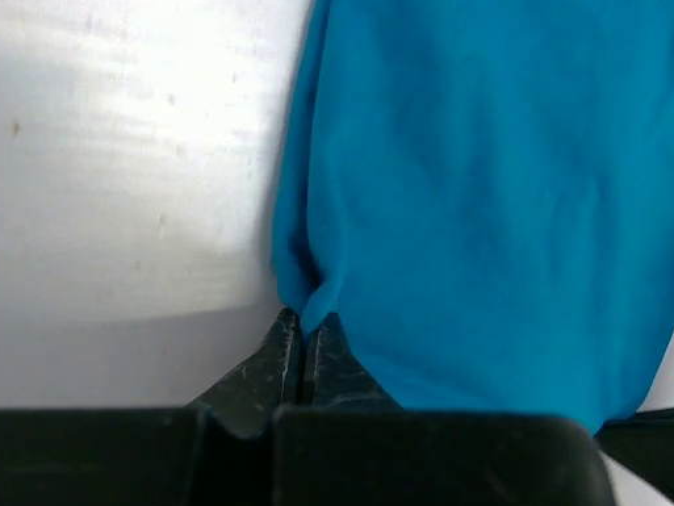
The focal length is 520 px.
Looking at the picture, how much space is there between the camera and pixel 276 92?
0.443ft

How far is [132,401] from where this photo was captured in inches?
5.13

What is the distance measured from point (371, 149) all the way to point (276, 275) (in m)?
0.04

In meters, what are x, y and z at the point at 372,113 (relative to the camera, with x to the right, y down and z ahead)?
(0.010, -0.039, 0.147)

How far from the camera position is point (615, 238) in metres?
0.21

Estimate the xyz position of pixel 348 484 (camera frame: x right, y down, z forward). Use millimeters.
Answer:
(1, 14, 32)

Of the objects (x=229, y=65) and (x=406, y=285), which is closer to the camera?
(x=229, y=65)

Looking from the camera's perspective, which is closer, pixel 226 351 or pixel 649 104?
pixel 226 351

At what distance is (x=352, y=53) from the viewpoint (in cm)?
14.2

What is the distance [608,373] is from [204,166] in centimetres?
20.5

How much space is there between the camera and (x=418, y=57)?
0.15 m

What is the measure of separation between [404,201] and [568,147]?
81 millimetres

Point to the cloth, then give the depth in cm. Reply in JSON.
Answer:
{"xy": [499, 182], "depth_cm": 17.1}

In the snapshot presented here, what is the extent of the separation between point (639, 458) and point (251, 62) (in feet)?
0.81

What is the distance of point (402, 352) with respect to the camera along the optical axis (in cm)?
16.7

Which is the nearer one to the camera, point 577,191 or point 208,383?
point 208,383

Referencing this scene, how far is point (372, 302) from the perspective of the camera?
0.16 m

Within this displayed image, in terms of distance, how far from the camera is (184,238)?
129mm
